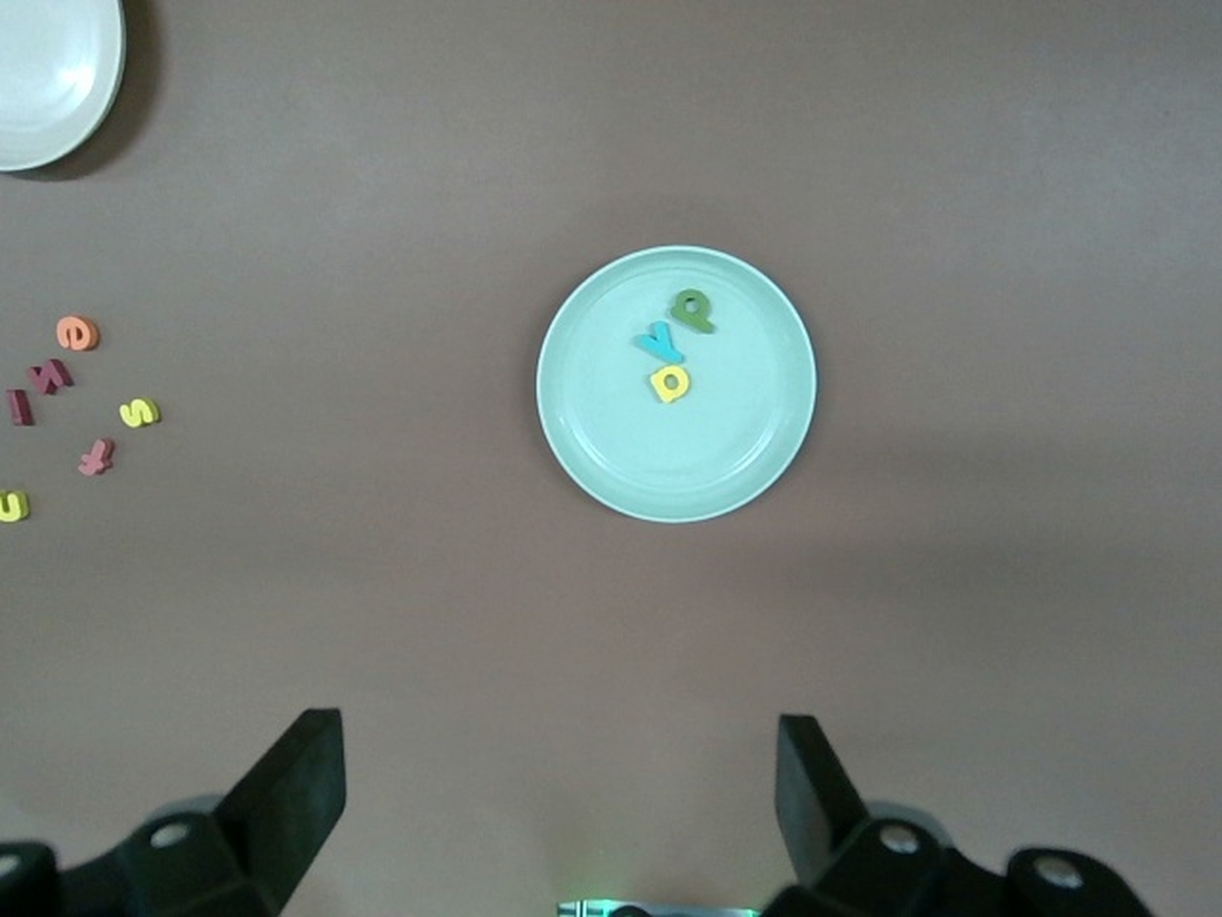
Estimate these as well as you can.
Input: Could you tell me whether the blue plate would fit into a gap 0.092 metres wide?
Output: No
